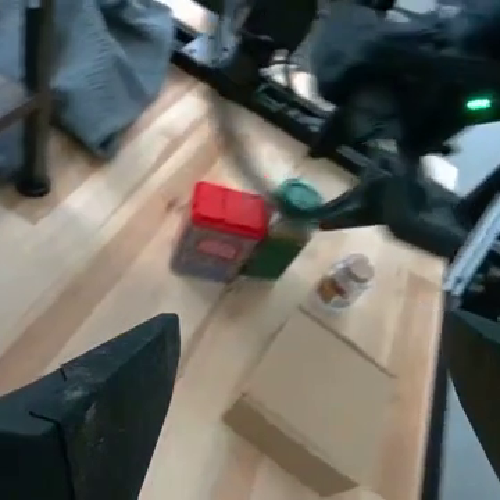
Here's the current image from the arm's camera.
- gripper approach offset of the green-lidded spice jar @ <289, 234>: 27.5 cm
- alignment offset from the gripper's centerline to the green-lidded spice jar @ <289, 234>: right: 0.8 cm, then down: 6.2 cm
